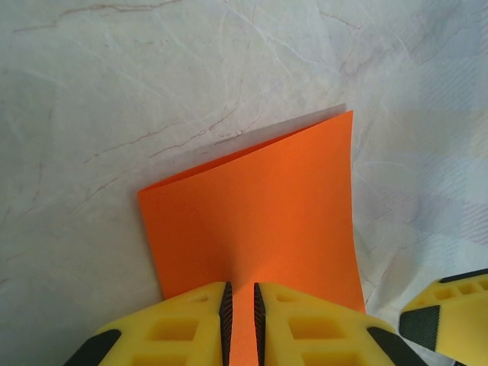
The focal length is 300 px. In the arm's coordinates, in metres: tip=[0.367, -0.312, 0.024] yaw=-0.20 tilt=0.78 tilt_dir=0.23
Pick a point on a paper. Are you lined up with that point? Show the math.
Paper: at (259, 206)
Spot straight below the gripper: (233, 292)
Error right in the image: about 0.011 m
Error up in the image: about 0.027 m
Image right, in the arm's axes = (cos(yaw), sin(yaw)) = (cos(-0.20), sin(-0.20)) = (0.980, -0.199)
Image up, in the arm's axes = (-sin(yaw), cos(yaw)) = (0.199, 0.980)
Move = error right * image right + error up * image up = 0.011 * (0.980, -0.199) + 0.027 * (0.199, 0.980) = (0.016, 0.024) m
New position = tip + move = (0.367, -0.312) + (0.016, 0.024) = (0.383, -0.288) m
Length of the move = sqrt(0.016^2 + 0.024^2) = 0.029 m
Lined up (within 0.02 m)? 0.029 >= 0.02, so no
